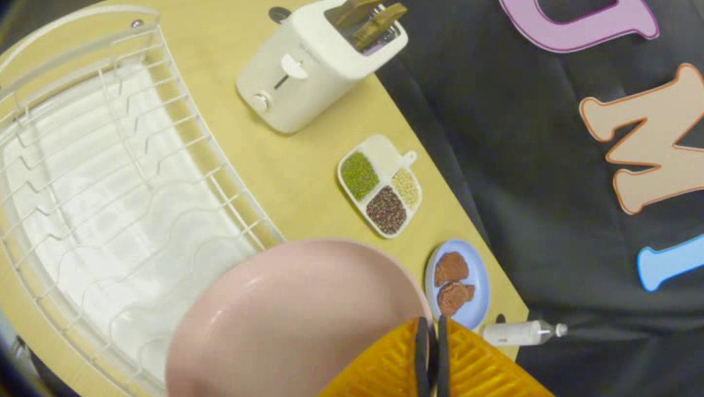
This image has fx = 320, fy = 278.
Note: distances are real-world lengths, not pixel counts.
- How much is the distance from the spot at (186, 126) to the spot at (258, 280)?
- Roughly 24.9cm
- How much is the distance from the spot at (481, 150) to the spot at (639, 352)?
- Roughly 87.8cm
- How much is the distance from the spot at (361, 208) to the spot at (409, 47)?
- Roughly 47.4cm
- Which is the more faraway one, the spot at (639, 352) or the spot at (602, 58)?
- The spot at (639, 352)
